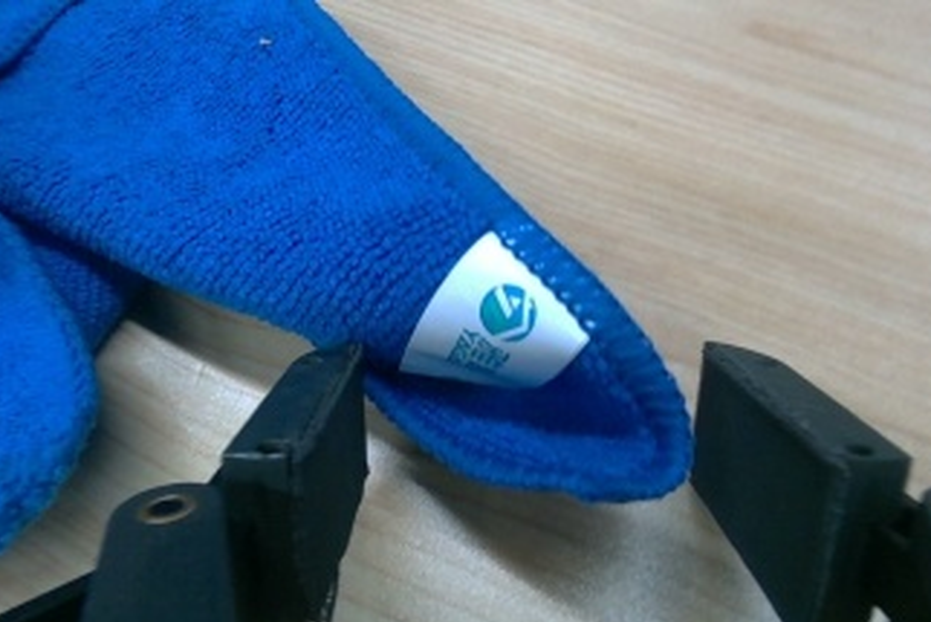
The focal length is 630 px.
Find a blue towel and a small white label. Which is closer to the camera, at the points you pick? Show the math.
Blue towel: at (186, 131), depth ~ 12.5 cm
Small white label: at (501, 337), depth ~ 8.8 cm
Depths: 8.8 < 12.5
Closer to the camera: small white label
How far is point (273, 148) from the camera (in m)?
0.114
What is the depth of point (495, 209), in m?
0.092
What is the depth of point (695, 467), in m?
0.101
